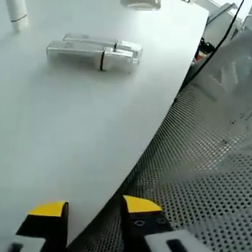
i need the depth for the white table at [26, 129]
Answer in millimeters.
142 millimeters from the camera.
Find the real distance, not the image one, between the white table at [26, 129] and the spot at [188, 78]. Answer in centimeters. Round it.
Best guess: 27 centimeters.
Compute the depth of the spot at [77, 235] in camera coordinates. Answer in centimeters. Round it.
Close to 11 centimeters.
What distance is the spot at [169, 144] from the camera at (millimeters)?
Maybe 179 millimeters.
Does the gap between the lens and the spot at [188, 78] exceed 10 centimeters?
yep
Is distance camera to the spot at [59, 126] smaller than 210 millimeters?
yep
